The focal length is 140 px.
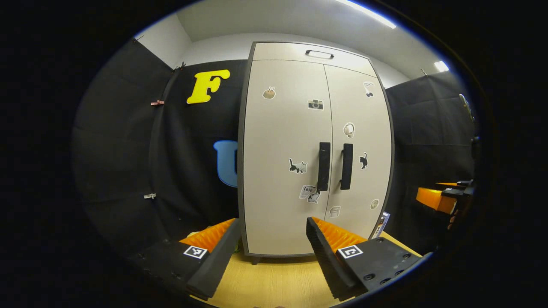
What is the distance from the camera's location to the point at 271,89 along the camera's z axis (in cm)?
36.9

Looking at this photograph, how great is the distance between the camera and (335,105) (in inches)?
14.53

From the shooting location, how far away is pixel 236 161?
2.558 feet

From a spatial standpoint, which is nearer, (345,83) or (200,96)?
(345,83)

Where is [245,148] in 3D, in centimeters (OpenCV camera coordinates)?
(-7.6, -2.4, 37.4)

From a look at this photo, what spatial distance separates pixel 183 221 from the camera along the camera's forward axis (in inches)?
29.63

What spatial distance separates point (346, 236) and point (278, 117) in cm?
35.2

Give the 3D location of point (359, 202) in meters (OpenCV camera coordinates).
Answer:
(0.296, 0.180, 0.373)

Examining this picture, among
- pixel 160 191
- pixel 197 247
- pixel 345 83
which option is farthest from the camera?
pixel 160 191

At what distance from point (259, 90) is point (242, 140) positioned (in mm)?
180

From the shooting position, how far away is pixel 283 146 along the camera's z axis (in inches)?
14.73

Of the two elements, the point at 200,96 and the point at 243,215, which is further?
the point at 200,96

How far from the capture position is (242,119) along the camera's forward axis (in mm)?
370

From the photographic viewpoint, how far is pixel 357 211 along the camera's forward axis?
37.4 cm

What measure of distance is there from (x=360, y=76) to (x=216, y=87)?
2.694ft

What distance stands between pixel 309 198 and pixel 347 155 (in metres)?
0.182

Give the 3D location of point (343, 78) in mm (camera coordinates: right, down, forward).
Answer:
(250, -317, 366)

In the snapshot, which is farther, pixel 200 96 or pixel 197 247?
pixel 200 96

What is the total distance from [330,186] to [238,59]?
1090 mm

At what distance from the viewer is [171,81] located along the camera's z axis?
65.9cm

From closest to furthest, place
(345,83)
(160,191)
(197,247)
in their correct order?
(197,247) < (345,83) < (160,191)

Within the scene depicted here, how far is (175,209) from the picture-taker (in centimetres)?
72.7

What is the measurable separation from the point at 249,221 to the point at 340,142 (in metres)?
0.392
